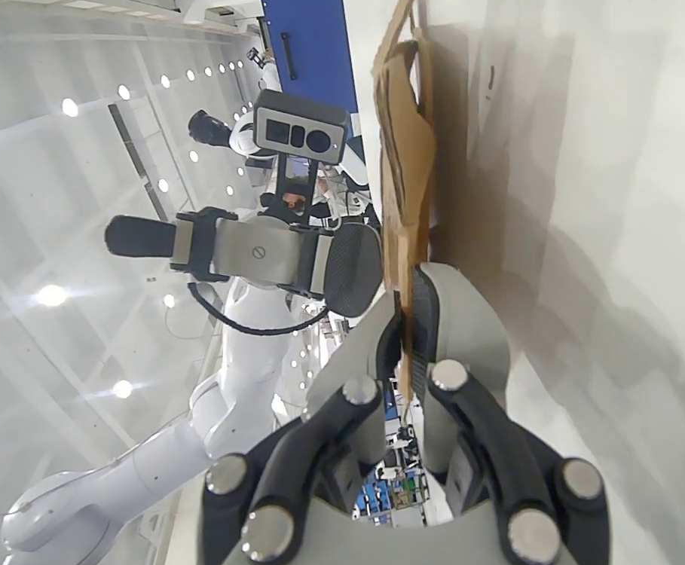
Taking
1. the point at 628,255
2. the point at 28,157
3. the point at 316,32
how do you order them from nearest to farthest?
1. the point at 628,255
2. the point at 316,32
3. the point at 28,157

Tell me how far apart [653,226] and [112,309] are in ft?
18.822

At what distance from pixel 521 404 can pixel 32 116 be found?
5.673 meters

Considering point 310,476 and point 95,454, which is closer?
point 310,476

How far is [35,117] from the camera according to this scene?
13.773 ft

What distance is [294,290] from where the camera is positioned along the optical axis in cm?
26.2

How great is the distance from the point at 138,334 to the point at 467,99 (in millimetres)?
5937

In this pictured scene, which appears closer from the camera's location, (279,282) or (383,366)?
(383,366)

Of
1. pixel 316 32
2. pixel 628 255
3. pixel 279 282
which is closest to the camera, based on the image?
pixel 628 255

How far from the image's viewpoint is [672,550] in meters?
0.078

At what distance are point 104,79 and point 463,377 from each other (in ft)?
21.523

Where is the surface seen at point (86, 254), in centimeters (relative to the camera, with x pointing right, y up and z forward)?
(-311.4, 36.6, 468.6)

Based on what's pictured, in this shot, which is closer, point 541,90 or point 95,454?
point 541,90

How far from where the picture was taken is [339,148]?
264 millimetres

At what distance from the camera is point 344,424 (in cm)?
7.9

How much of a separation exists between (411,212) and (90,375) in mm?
5477

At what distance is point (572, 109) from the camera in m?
0.094

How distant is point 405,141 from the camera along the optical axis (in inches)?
4.59

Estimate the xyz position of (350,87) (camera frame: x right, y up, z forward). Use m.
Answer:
(0.034, 0.672, 1.227)

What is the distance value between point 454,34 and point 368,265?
12.7 cm

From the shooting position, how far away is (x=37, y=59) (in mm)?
4243

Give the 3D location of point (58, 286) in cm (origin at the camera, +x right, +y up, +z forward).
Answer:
(-318.4, -3.1, 431.3)

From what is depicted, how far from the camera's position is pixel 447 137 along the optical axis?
0.649 feet
